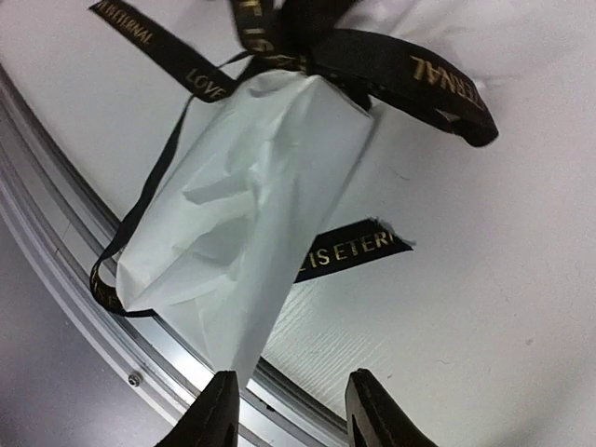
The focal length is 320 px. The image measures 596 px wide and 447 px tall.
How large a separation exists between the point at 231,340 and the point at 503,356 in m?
0.192

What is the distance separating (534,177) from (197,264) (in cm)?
21.0

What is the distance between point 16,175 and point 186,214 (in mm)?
235

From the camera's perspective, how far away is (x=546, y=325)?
0.568ft

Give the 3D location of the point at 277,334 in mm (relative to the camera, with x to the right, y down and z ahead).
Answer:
(-9, 73, 204)

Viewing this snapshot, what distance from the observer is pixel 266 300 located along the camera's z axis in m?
0.119

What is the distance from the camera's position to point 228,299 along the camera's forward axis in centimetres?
11.5

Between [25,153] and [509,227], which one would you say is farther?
[25,153]

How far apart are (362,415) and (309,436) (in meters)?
0.154

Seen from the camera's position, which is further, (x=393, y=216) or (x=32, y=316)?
(x=32, y=316)

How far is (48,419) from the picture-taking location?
237mm

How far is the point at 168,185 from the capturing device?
14.5 cm

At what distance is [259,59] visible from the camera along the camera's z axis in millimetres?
143

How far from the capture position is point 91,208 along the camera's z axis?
8.46 inches

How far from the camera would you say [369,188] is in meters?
0.189

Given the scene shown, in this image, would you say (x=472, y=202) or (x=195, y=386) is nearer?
(x=472, y=202)

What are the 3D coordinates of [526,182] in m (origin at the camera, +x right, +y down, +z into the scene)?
(0.155, -0.028, 0.172)

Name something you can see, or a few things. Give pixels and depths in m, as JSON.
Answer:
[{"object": "ribbon", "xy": [419, 71], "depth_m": 0.131}, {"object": "paper", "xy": [251, 215], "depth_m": 0.124}]
